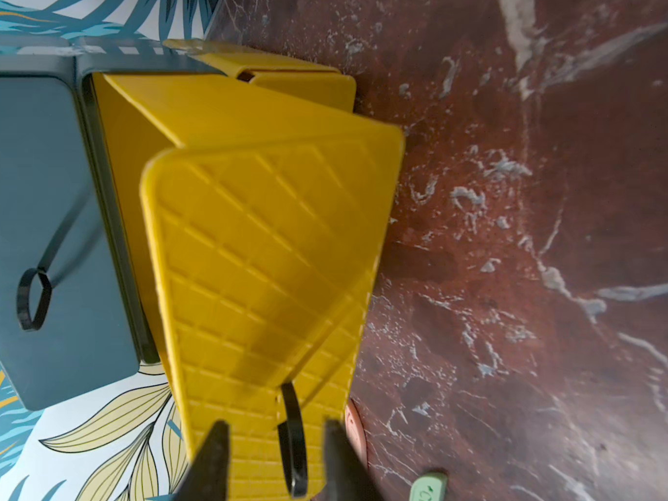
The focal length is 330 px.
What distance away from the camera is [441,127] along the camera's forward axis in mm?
169

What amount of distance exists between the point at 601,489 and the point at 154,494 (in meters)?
0.689

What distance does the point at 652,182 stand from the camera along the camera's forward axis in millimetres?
118

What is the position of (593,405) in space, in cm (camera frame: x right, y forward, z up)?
(9.5, 14.4, -5.4)

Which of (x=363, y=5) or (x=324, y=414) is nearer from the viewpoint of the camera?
(x=324, y=414)

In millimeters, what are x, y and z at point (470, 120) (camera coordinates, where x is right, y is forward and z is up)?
(58, 157, 53)

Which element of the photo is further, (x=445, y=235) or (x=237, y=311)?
(x=445, y=235)

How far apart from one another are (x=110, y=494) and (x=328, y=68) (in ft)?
2.334

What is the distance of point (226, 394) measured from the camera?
0.311ft

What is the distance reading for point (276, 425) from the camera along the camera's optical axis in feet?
0.390

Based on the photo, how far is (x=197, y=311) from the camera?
0.074 meters

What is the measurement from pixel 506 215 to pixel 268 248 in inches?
4.52

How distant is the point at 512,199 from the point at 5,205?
0.732ft

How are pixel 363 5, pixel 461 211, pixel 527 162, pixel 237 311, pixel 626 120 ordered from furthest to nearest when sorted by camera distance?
1. pixel 363 5
2. pixel 461 211
3. pixel 527 162
4. pixel 626 120
5. pixel 237 311

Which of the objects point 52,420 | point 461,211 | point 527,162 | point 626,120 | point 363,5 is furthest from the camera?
point 52,420

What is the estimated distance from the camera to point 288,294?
92 millimetres

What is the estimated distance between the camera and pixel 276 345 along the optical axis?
3.91 inches

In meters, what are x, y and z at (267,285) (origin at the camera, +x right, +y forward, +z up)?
(-0.018, 0.085, -0.009)

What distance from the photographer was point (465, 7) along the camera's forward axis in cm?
14.8

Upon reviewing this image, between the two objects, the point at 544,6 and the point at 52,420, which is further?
the point at 52,420

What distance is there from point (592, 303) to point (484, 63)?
95 millimetres

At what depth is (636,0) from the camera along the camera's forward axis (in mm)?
112

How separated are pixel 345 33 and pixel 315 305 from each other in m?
0.174
